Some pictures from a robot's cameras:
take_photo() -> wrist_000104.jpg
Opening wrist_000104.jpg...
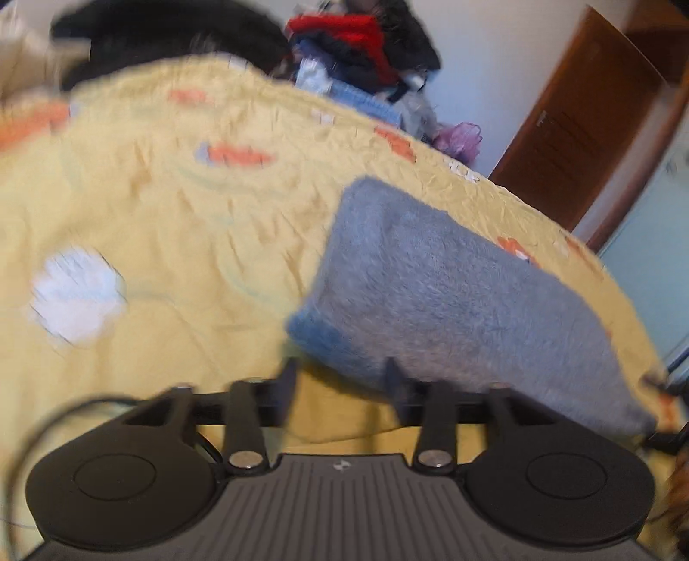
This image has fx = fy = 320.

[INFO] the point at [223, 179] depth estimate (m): 0.273
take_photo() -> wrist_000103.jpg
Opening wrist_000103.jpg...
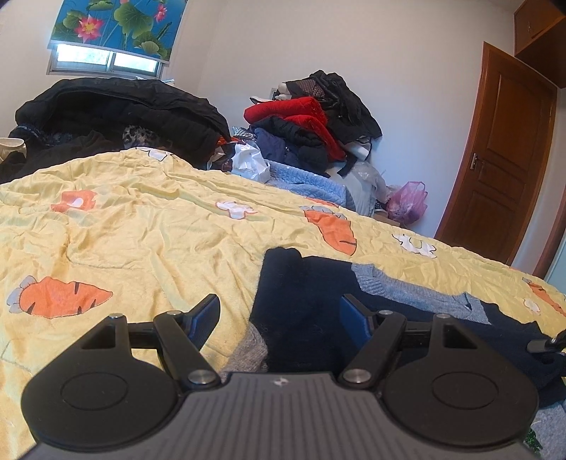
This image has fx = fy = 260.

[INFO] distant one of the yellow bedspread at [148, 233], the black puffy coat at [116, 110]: black puffy coat
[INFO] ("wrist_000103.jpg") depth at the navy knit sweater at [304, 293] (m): 0.227
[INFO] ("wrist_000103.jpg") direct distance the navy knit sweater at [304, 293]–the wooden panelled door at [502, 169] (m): 2.463
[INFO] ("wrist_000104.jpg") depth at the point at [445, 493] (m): 0.049
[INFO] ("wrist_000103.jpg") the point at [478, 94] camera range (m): 1.573
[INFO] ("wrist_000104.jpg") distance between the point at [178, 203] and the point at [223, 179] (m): 0.062
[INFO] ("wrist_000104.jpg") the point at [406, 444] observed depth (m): 0.166
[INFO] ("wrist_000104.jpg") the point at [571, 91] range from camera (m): 1.626
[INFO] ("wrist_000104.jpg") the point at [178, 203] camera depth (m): 0.226
